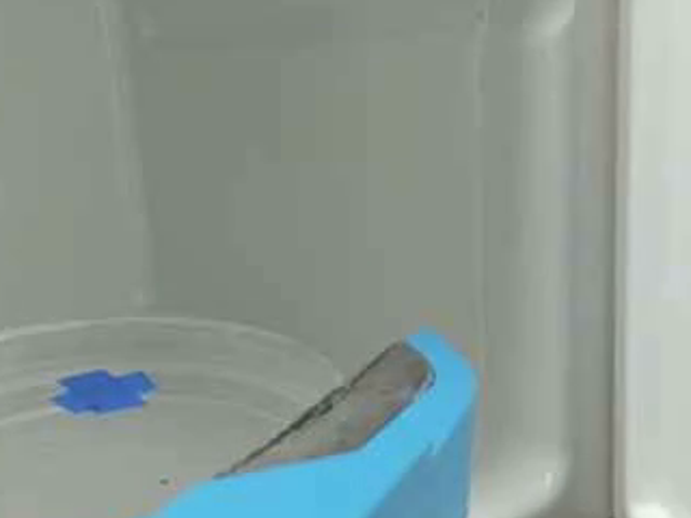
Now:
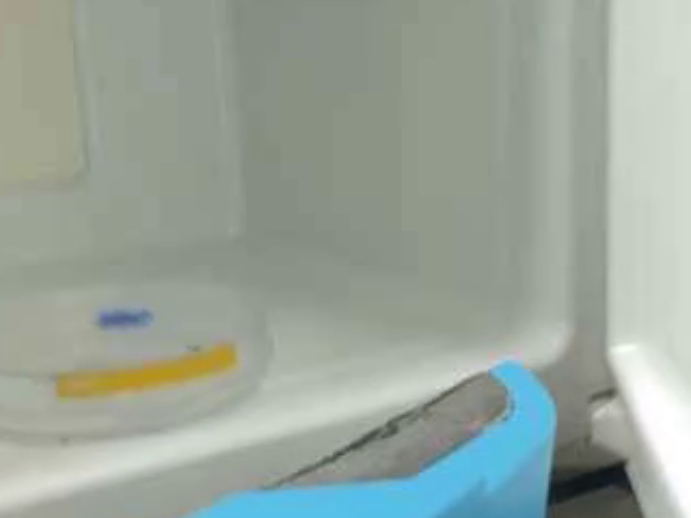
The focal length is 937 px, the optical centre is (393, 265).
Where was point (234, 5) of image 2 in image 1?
[133, 47]
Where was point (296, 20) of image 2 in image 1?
[211, 71]
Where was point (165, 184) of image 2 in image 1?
[59, 254]
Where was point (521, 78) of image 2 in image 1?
[500, 168]
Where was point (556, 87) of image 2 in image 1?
[546, 183]
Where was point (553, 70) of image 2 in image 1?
[543, 163]
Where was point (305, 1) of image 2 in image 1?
[222, 50]
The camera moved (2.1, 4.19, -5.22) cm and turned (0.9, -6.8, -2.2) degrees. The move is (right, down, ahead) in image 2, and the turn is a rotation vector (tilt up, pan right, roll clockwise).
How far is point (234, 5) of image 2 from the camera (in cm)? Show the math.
In image 1: (133, 47)
Lens distortion: small
Without the rotation = (133, 47) rotated by (-0.9, 6.8, 2.2) degrees = (258, 60)
Shift in y = 60 − 5 = 55 px
Pixels from centre = 60 − 265 = -205 px
Depth = (focal length × move down − pixels from centre × move ahead) / shift = (937 × 4.19 − (-205) × (-5.22)) / 55 = (3926.03 − 1070.1) / 55 = 2855.93 / 55 = 51.9 cm
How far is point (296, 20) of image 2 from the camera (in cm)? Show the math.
In image 1: (211, 71)
Lens distortion: small
Without the rotation = (211, 71) rotated by (-0.9, 6.8, 2.2) degrees = (332, 85)
Shift in y = 85 − 20 = 65 px
Pixels from centre = 85 − 265 = -180 px
Depth = (focal length × move down − pixels from centre × move ahead) / shift = (937 × 4.19 − (-180) × (-5.22)) / 65 = (3926.03 − 939.6) / 65 = 2986.43 / 65 = 45.9 cm
